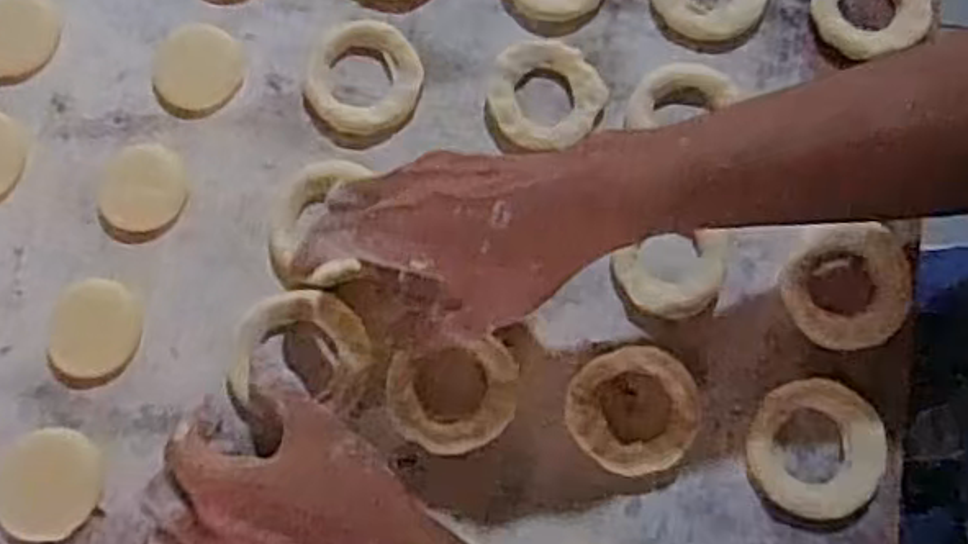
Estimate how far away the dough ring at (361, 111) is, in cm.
53.7
